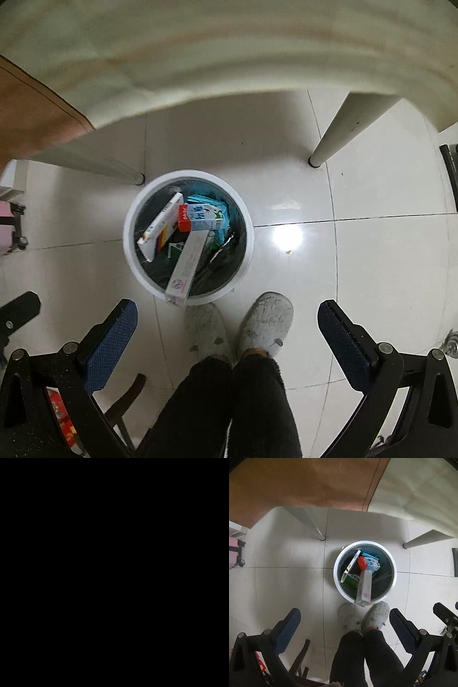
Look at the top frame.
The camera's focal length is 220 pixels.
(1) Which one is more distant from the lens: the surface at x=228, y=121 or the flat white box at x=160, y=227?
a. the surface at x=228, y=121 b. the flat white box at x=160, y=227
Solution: a. the surface at x=228, y=121
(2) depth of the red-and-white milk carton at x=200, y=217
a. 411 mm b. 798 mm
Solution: a. 411 mm
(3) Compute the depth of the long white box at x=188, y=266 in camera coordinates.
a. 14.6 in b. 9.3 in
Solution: a. 14.6 in
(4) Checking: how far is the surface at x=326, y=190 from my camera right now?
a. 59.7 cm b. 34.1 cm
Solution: a. 59.7 cm
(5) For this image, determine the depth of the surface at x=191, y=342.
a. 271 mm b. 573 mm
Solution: b. 573 mm
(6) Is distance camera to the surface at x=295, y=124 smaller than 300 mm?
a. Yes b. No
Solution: b. No
